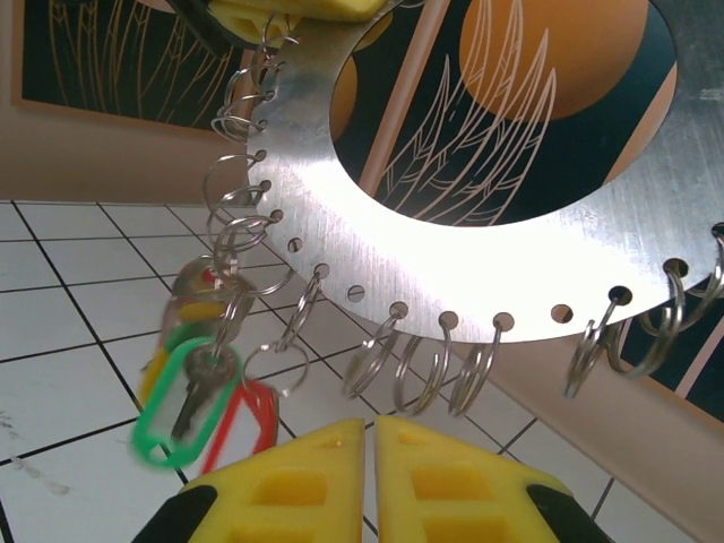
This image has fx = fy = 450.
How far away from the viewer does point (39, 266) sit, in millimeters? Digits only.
477
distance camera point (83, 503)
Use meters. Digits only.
0.286
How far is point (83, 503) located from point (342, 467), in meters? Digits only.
0.304
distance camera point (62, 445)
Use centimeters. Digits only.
31.6
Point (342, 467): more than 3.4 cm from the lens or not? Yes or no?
yes
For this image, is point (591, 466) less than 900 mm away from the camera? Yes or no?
yes
